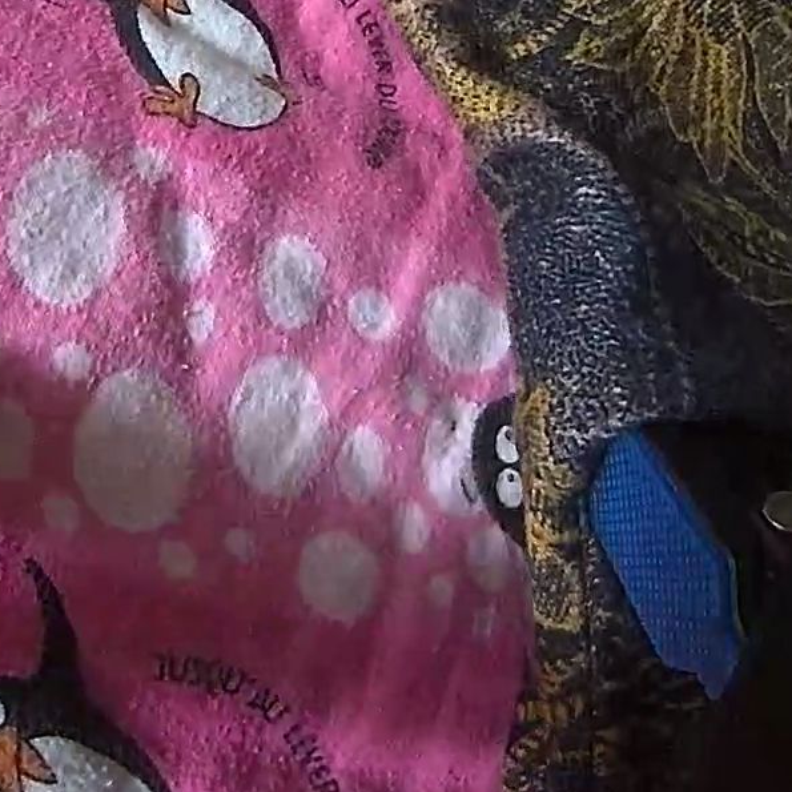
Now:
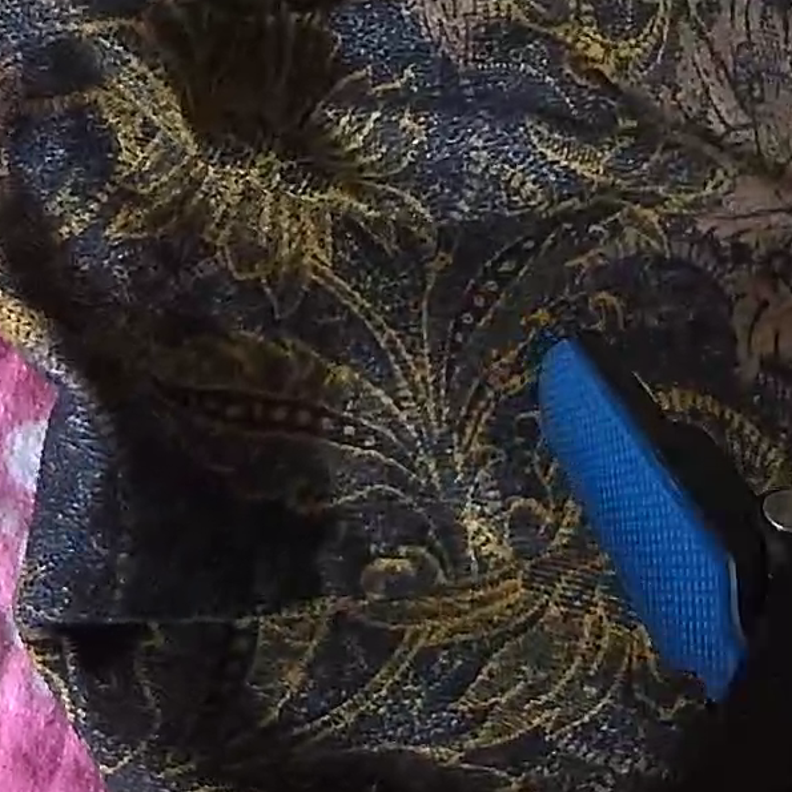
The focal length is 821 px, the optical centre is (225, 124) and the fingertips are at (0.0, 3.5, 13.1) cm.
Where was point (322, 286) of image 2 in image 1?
[738, 165]
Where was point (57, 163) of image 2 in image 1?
out of view
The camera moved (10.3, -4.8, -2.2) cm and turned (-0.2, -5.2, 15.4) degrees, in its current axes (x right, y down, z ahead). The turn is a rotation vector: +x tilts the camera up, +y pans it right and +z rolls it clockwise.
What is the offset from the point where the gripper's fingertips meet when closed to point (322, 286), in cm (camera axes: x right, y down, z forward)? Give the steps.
In image 1: (738, 165)
Lens distortion: too large to triangulate
Depth by eye ≈ 17.6 cm
Right of the camera = (x − centre x) × depth ÷ focal length = (322 − 225) × 17.6 ÷ 821 = 2.1 cm
Down from the camera = (y − centre y) × depth ÷ focal length = (286 − 124) × 17.6 ÷ 821 = 3.5 cm
Offset = (right, down, depth) − fingertips = (2.1, 3.5, 17.6) − (0.0, 3.5, 13.1) = (2.1, 0.0, 4.5) cm
Is that point where the fingertips would close? no
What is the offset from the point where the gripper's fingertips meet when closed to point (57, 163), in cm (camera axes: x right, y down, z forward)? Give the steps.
In image 1: out of view, so can't triangulate
Depth by eye ≈ 18.5 cm
Right of the camera = (x − centre x) × depth ÷ focal length = (57 − 225) × 18.5 ÷ 821 = -3.8 cm
Down from the camera = (y − centre y) × depth ÷ focal length = (163 − 124) × 18.5 ÷ 821 = 0.9 cm
Offset = (right, down, depth) − fingertips = (-3.8, 0.9, 18.5) − (0.0, 3.5, 13.1) = (-3.8, -2.6, 5.4) cm
Is that point where the fingertips would close? no
